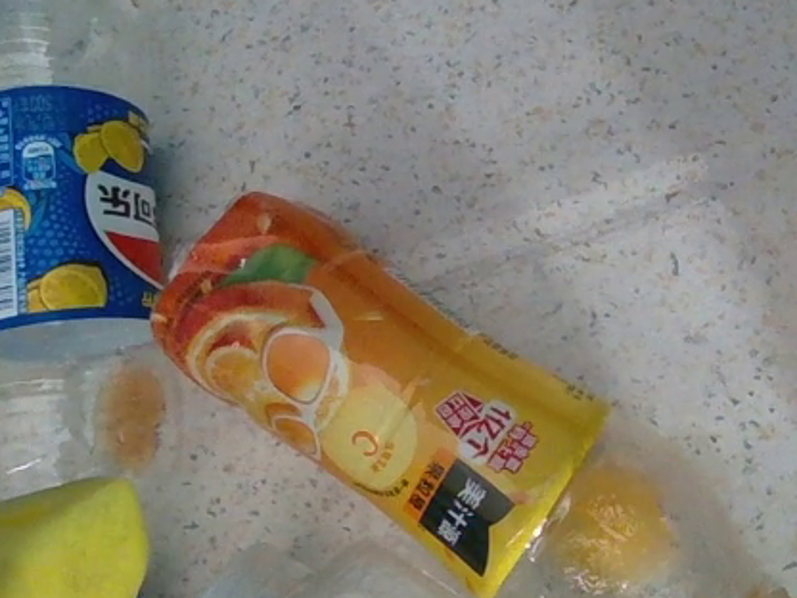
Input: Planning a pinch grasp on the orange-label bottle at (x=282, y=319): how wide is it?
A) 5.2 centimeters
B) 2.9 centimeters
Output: A
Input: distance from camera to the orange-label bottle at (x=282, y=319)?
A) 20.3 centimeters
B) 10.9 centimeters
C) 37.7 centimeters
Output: A
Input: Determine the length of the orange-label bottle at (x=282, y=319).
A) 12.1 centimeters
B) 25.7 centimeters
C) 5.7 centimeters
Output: A
